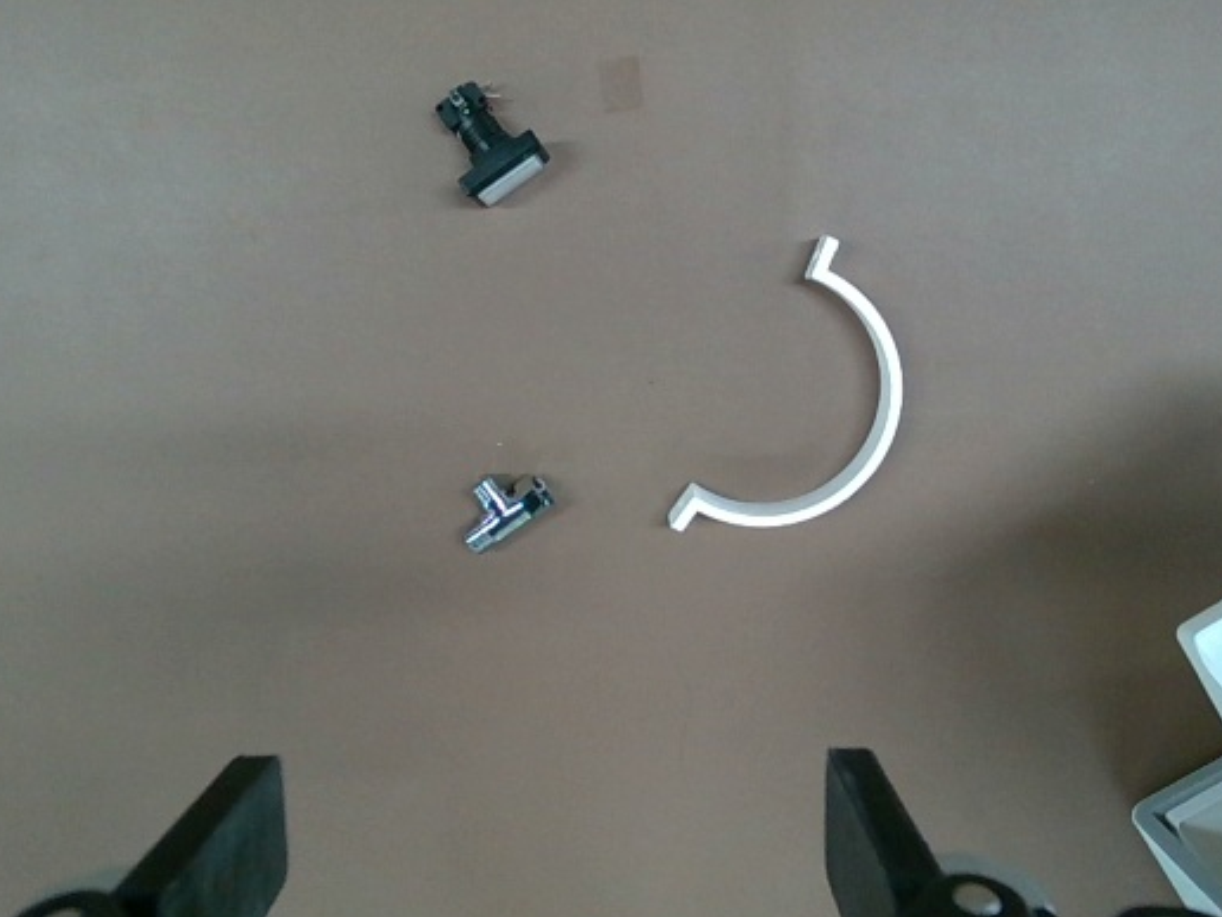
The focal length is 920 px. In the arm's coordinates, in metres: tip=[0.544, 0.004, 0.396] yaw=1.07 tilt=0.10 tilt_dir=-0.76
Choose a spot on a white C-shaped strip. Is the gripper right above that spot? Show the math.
White C-shaped strip: at (761, 515)
Where the gripper would land: (617, 407)
Gap right in the picture: about 0.085 m
Gap up in the picture: about -0.064 m
Picture right, in the arm's axes = (cos(yaw), sin(yaw)) = (cos(1.07), sin(1.07)) = (0.480, 0.877)
Picture up, in the arm's axes = (-sin(yaw), cos(yaw)) = (-0.877, 0.480)
Move = gap right * picture right + gap up * picture up = 0.085 * (0.480, 0.877) + (-0.064) * (-0.877, 0.480) = (0.097, 0.044) m
New position = tip + move = (0.544, 0.004) + (0.097, 0.044) = (0.641, 0.048) m
Length of the move = sqrt(0.097^2 + 0.044^2) = 0.107 m
Lined up (within 0.02 m)? 0.107 >= 0.02, so no
